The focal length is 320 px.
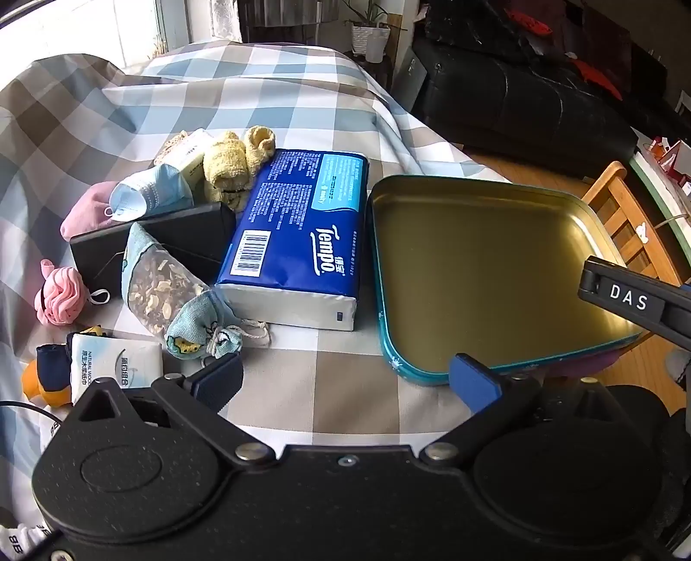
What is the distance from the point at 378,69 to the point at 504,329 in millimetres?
1076

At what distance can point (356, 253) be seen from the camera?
0.727ft

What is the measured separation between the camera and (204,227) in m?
0.242

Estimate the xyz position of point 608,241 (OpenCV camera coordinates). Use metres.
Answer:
(0.313, -0.047, 0.293)

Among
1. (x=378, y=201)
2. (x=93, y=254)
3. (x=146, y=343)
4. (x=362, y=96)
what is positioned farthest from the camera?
(x=362, y=96)

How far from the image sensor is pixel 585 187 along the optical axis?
1086 mm

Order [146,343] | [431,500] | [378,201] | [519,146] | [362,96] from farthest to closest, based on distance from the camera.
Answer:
[519,146] → [362,96] → [378,201] → [146,343] → [431,500]

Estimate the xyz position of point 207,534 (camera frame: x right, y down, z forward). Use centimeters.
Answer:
(-2.3, 4.1, 3.6)

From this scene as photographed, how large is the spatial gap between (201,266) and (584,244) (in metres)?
0.429

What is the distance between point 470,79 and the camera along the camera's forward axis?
80.4 cm

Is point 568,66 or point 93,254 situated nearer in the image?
point 93,254

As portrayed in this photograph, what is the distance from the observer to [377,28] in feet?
2.755

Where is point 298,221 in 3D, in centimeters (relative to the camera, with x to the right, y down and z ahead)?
(-3.7, -4.3, 23.0)

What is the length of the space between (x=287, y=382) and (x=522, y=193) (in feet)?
1.066

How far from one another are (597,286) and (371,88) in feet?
1.845

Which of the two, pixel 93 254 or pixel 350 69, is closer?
pixel 93 254

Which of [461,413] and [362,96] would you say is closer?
[461,413]

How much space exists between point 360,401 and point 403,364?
4.2 centimetres

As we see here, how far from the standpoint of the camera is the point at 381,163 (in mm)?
375

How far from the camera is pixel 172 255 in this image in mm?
243

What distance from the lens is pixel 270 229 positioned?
224 millimetres

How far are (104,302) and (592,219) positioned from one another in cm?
54.9

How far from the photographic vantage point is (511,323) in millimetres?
262
